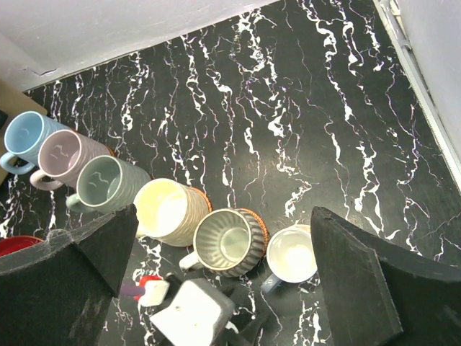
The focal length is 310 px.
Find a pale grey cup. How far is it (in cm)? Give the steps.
Location: (100, 187)
Edges: (97, 211), (122, 160)
Span in the image = √((122 − 97)² + (211 − 160)²) = 57 px
Actual span ≈ 9.0 cm
Distance = focal length × actual span / span in the image = 310 × 9.0 / 57 = 48.9 cm
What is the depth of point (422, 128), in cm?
49.5
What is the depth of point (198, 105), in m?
0.62
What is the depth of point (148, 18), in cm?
66.6
